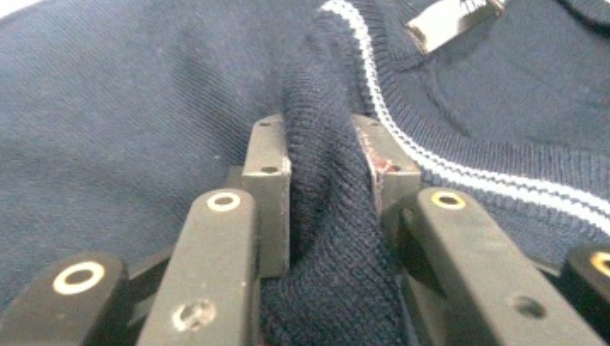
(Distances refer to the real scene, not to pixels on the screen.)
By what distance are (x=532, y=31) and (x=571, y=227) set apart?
11.1 centimetres

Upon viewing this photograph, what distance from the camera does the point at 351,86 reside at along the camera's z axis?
13.7 centimetres

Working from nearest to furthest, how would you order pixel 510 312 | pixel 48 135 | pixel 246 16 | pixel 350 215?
pixel 510 312
pixel 350 215
pixel 48 135
pixel 246 16

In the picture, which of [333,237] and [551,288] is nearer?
[551,288]

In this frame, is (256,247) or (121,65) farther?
(121,65)

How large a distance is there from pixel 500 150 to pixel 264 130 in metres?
0.098

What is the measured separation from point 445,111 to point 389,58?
0.033m

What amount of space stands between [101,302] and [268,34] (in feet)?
0.455

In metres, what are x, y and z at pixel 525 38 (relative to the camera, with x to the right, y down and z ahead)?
(0.111, -0.068, 0.187)

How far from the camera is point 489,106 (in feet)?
0.543

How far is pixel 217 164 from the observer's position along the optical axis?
0.448 ft

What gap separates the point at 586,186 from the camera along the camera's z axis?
0.138 meters

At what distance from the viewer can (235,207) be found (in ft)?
0.253

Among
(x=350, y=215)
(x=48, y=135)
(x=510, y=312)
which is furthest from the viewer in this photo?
(x=48, y=135)

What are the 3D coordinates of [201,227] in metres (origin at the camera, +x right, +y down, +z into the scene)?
(-0.020, 0.010, 0.070)

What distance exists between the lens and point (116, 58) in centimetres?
15.6

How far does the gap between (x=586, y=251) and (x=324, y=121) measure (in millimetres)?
63

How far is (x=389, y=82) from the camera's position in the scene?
15.2 cm

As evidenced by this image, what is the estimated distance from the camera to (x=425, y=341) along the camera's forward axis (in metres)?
0.074

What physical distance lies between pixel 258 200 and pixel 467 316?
1.95 inches

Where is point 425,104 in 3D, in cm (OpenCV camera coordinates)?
(5.1, -2.9, 15.9)

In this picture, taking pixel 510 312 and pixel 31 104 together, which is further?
pixel 31 104

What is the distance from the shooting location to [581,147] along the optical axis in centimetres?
16.1
